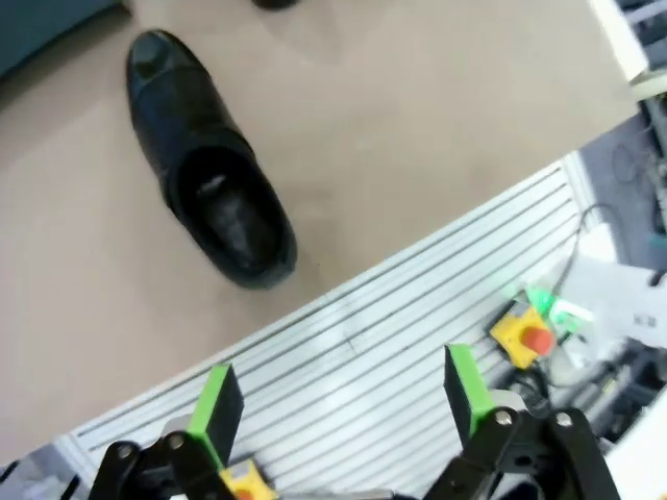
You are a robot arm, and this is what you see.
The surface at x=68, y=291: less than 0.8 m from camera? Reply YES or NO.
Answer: YES
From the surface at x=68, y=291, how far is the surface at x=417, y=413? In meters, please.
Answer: 0.524
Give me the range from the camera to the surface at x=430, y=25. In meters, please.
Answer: 0.375
